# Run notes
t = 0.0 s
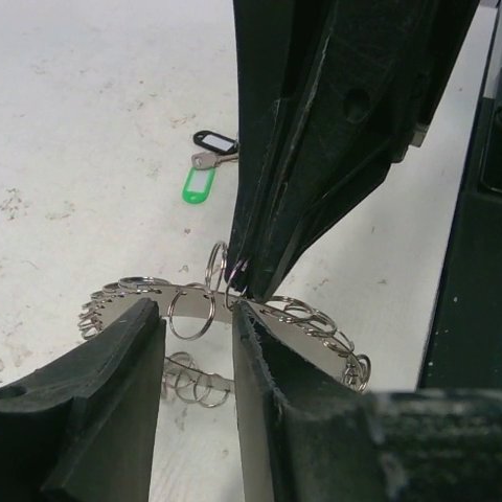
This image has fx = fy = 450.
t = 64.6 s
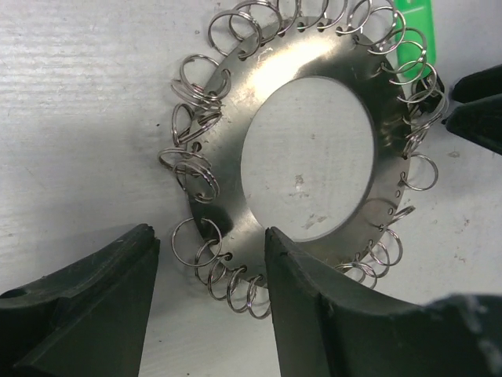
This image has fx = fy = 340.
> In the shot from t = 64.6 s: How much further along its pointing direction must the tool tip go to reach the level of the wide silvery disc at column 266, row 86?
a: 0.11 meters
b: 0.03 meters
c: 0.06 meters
c: 0.06 meters
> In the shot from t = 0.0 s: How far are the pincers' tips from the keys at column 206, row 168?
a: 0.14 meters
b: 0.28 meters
b: 0.28 meters
